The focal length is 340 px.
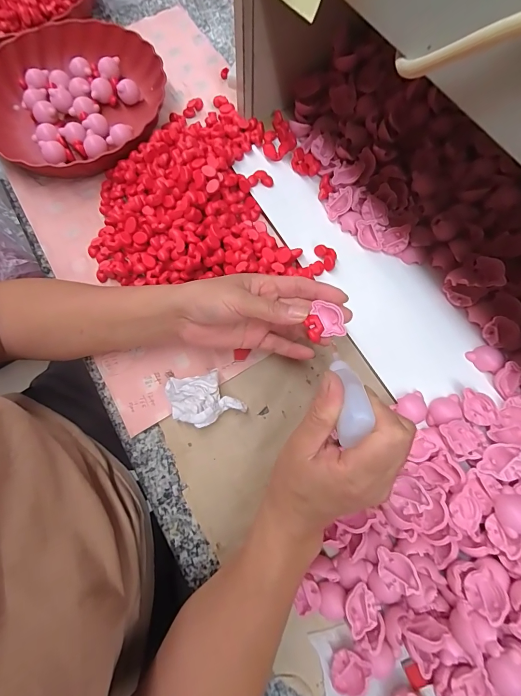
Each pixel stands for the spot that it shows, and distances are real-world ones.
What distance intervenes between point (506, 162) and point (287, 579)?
0.464 meters

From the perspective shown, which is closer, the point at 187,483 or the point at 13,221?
the point at 187,483

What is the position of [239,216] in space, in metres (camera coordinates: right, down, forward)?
(-0.028, -0.161, 0.400)

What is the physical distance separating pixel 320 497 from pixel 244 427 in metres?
0.134

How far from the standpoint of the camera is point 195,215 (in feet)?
1.209

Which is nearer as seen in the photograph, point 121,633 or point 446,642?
point 121,633

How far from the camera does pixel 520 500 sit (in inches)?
12.40

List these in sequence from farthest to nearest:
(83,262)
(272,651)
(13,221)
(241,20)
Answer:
1. (13,221)
2. (83,262)
3. (241,20)
4. (272,651)

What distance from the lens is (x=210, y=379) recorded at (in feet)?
1.133

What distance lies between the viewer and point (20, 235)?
946 mm

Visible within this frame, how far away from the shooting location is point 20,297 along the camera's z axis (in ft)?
1.050

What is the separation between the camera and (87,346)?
12.86 inches

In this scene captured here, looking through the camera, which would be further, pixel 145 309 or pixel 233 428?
pixel 233 428

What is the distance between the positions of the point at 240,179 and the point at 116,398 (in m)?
0.286

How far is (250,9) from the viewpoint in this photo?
293 millimetres

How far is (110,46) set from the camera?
1.410 feet

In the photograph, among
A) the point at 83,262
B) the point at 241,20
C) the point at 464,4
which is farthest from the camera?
the point at 83,262

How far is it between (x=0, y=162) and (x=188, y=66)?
0.976ft

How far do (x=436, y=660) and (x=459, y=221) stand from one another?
0.399m

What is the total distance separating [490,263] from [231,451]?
0.326 m

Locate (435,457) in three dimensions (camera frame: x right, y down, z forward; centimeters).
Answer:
(15.7, 9.8, 33.6)

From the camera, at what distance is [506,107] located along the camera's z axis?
0.168m

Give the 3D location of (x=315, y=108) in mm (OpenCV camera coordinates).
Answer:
(65, -296, 402)
